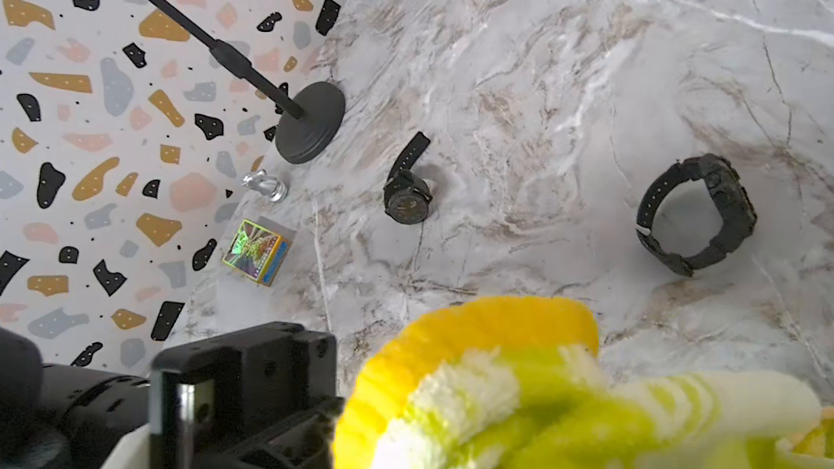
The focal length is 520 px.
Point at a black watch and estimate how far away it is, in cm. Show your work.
Location: (709, 169)
Edges: (661, 174), (727, 254)
Apparent size = sqrt((727 - 661)^2 + (254 - 174)^2) = 104 px
Physical size ≈ 7.7 cm
Depth = focal length * physical size / apparent size = 520 * 7.7 / 104 = 38.5 cm
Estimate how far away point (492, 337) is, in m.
0.099
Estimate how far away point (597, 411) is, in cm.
9.5
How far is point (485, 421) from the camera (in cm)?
8.9
